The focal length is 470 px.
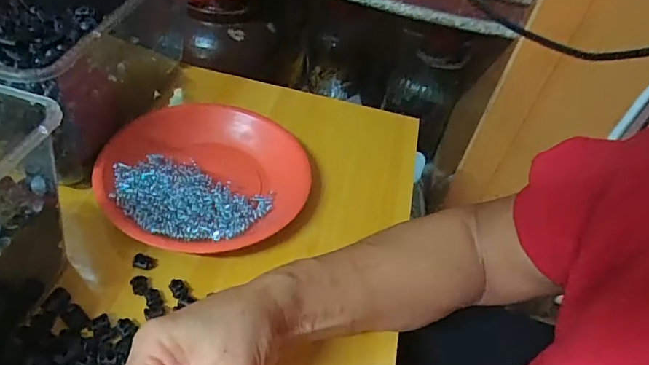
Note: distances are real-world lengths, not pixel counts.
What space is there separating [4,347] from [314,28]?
3.630 ft

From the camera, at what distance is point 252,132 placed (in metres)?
0.497

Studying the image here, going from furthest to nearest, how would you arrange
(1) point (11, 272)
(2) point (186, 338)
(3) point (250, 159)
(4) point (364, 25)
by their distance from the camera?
1. (4) point (364, 25)
2. (3) point (250, 159)
3. (1) point (11, 272)
4. (2) point (186, 338)

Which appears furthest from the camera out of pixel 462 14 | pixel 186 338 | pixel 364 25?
pixel 364 25

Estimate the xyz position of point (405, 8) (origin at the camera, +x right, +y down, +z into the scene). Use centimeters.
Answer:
(11.8, -25.9, 72.6)

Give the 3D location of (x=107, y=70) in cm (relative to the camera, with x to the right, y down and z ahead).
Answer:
(-20.2, -10.4, 41.9)

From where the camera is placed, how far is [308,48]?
1.333 metres

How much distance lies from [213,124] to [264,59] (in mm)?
893

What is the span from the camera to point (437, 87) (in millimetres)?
1131

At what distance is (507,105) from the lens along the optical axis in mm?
748

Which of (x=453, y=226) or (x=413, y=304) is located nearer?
(x=413, y=304)

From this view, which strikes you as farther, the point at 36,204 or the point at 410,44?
the point at 410,44

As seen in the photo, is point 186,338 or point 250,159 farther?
point 250,159

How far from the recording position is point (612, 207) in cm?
26.2

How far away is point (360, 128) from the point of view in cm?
58.8

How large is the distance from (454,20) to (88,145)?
1.779ft

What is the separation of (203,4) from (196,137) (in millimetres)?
701

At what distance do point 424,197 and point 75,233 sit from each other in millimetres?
800

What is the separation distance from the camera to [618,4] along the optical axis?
619mm

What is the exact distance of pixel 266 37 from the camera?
1.246 meters

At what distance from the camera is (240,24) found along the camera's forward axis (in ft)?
3.770

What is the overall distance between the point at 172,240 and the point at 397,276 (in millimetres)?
179

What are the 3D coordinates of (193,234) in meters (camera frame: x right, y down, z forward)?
(-0.111, 0.044, 0.386)
